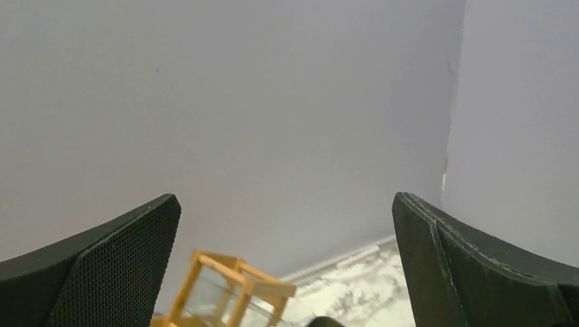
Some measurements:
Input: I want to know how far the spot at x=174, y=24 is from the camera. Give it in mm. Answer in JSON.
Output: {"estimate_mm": 547}
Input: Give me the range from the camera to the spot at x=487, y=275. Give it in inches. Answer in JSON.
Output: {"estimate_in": 2.9}
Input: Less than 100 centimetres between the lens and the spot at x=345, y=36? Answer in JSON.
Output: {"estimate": true}
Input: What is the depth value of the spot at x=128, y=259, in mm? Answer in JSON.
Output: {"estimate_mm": 107}
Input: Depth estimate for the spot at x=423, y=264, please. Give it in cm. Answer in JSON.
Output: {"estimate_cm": 11.4}
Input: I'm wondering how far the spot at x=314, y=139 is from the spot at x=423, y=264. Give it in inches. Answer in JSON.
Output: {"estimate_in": 24.6}
